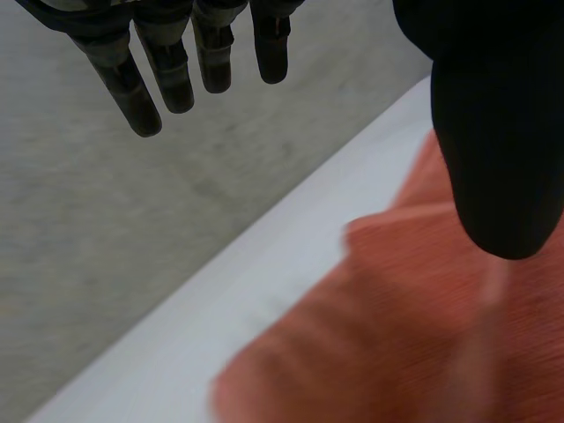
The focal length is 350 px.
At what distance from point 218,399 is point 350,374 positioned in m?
0.11

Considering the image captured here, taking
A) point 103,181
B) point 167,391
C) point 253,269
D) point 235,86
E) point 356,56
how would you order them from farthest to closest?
point 356,56
point 235,86
point 103,181
point 253,269
point 167,391

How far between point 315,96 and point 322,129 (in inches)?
2.73

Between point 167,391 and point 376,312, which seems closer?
point 376,312

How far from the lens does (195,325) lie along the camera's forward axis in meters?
0.40

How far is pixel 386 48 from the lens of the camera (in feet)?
2.68

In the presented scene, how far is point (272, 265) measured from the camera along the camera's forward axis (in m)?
0.41

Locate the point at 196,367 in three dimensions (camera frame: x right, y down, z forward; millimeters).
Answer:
(-78, 140, 313)

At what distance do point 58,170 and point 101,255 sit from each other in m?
0.14

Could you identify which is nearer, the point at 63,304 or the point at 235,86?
the point at 63,304

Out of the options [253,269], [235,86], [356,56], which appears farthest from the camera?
[356,56]

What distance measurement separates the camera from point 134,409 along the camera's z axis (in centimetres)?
32.0

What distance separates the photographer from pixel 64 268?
1.706 feet

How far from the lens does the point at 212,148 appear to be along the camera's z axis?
24.66 inches

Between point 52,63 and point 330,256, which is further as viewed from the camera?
point 52,63

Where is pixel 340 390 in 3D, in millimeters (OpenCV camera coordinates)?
(33, 101, 197)

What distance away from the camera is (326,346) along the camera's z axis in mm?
232

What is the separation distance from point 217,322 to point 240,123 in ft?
1.32

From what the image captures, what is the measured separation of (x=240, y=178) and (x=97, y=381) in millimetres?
385

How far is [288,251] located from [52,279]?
0.37 m

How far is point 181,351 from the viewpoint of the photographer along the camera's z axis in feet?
1.19

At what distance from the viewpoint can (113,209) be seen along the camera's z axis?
0.55 m

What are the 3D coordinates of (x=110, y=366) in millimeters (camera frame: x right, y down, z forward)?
(-234, 207, 467)
